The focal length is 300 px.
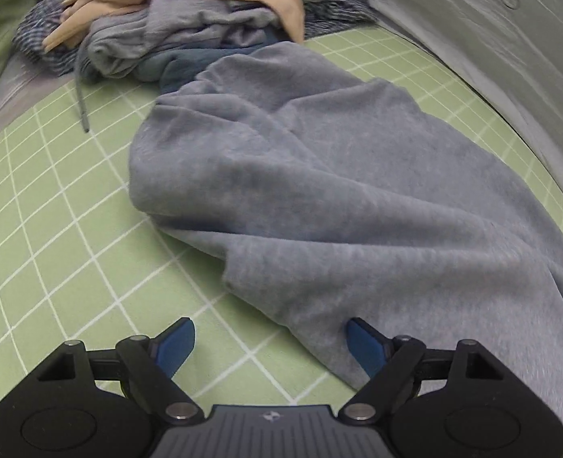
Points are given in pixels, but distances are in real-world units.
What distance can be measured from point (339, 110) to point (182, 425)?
0.250 metres

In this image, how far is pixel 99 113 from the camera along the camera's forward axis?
24.7cm

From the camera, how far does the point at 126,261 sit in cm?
18.3

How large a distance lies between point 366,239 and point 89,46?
0.952ft

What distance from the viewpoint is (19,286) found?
0.163 meters

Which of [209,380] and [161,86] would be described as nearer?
[209,380]

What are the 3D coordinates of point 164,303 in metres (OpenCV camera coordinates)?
(-0.072, 0.045, 0.173)

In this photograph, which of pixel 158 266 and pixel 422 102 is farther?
pixel 422 102

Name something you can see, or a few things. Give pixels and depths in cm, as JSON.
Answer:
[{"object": "green grid mat", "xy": [49, 220], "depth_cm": 19.0}, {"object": "grey T-shirt", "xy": [311, 183], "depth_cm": 15.4}]

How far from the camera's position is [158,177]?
15.4 centimetres

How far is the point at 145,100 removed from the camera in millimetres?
258

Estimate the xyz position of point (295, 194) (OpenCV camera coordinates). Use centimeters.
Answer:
(0.7, -1.8, 15.5)

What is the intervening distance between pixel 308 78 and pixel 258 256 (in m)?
0.168

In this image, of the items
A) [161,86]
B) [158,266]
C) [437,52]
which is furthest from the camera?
[437,52]

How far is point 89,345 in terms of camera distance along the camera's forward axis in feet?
0.505

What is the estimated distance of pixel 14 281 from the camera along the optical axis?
0.165 meters

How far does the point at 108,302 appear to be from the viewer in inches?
6.64

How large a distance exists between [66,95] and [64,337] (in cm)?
27.8
